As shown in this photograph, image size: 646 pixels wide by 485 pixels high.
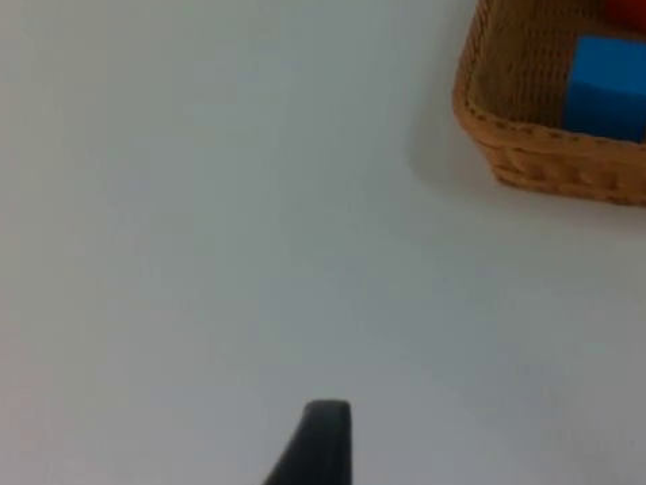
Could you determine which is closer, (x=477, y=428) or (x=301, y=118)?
(x=477, y=428)

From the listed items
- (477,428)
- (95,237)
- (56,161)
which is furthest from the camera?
(56,161)

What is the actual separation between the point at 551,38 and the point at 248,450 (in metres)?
0.362

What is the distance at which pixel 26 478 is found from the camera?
42.1 cm

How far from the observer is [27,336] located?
0.474 m

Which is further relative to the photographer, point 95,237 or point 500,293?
point 95,237

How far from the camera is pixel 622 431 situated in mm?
414

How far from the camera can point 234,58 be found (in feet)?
2.019

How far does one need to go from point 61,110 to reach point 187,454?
0.937ft

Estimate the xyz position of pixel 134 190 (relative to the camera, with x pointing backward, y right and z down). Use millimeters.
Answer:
(-539, -121, -34)

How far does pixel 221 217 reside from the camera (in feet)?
1.704

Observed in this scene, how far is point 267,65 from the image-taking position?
608mm

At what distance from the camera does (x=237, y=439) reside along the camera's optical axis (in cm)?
42.5

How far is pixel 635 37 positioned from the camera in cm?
58.4

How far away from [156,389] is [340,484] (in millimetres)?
372

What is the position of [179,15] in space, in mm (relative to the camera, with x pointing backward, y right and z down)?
(-653, -112, -178)

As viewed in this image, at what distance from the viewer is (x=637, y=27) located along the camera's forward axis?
1.917 feet

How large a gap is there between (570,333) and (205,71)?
1.060 ft

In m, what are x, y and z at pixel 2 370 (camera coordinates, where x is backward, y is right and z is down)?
(-0.461, -0.173, 0.069)

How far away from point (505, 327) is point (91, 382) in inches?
8.90

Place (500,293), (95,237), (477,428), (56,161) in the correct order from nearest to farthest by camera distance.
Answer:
(477,428), (500,293), (95,237), (56,161)

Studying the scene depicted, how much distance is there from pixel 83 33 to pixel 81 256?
222 mm

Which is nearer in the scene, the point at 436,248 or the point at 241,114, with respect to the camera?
the point at 436,248
